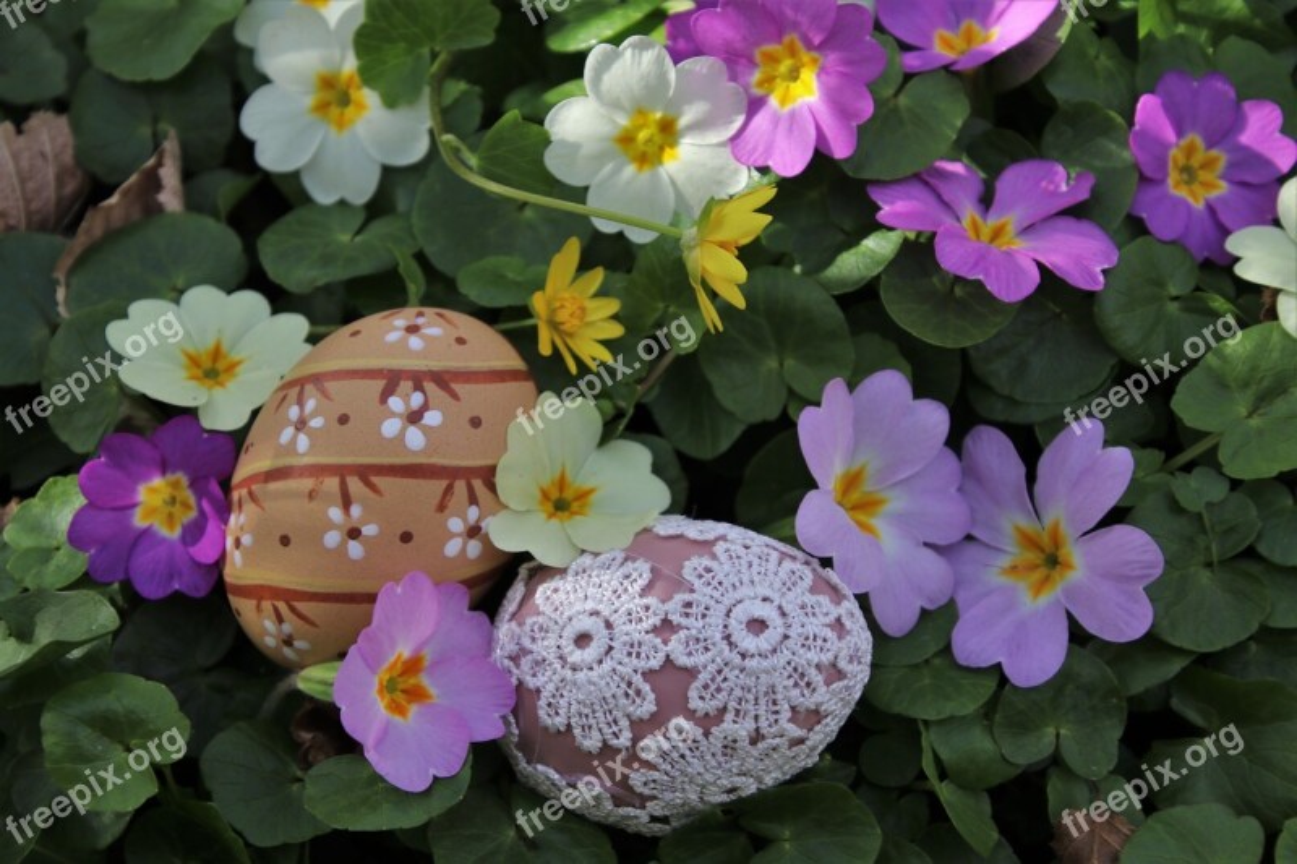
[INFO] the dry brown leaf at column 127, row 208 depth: 39.8 cm.
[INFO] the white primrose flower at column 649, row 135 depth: 37.3 cm.
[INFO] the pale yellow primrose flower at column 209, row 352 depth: 37.4 cm.
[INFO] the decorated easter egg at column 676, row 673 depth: 33.3 cm.
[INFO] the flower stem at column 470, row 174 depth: 37.4 cm.
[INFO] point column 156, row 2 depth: 40.8 cm.
